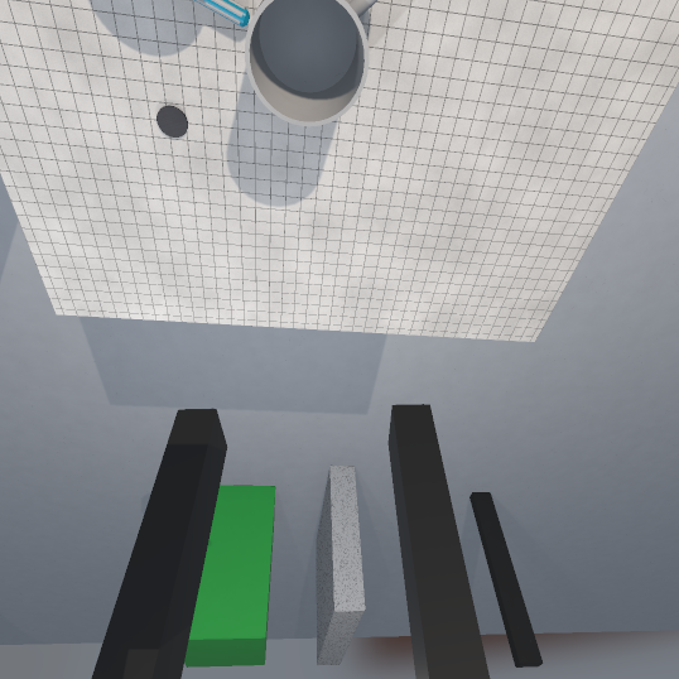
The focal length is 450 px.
Input: From where this photo was taken, how far away is point column 23, row 494?
Output: 85.5 inches
Input: Would you say the coin seen at column 172, row 121 lies more than 6.6 inches from where the camera is?
Output: yes
Input: Could you estimate how far the mug seen at column 309, row 51 is from the camera?
Output: 13.6 inches
Input: How far is the coin seen at column 172, row 121 away from the mug seen at column 309, row 51?
Output: 5.0 inches
Input: between point column 263, row 431 and point column 196, row 318 which is further from camera
Output: point column 263, row 431
Input: Camera distance of point column 380, row 230?
Output: 17.9 inches
Input: Identify whichever of point column 187, row 263 and point column 677, row 338 lies farther from the camera.
Output: point column 677, row 338
